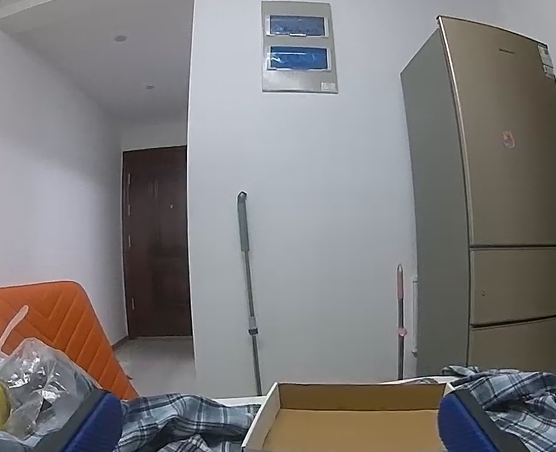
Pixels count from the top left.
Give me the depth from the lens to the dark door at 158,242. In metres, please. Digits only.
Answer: 4.1
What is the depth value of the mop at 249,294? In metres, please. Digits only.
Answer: 1.5
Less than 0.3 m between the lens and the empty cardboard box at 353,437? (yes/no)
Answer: No.
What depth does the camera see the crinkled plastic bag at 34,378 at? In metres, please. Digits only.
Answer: 0.3
